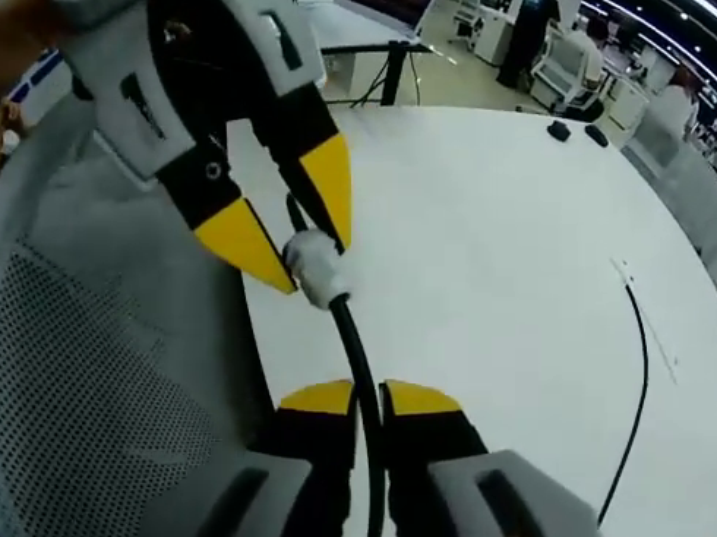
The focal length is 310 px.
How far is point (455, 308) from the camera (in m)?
0.328
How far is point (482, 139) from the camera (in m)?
0.563
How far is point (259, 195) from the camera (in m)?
0.372
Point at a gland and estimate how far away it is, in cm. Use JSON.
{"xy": [315, 267], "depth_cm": 11.0}
